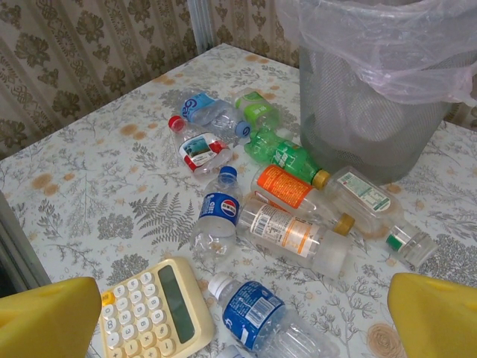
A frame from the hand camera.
Name the object, the green bottle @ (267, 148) or the yellow calculator, that is farther from the gripper's fingertips.
green bottle

Which side of the image would the blue label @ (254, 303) move toward on its way to the yellow calculator, the left or the right?
left

With respect to the green bottle, where is the blue label in depth from the camera: closer or farther?
closer

If someone slid the green bottle over to the blue label, would it travel up or down in the frame?
down

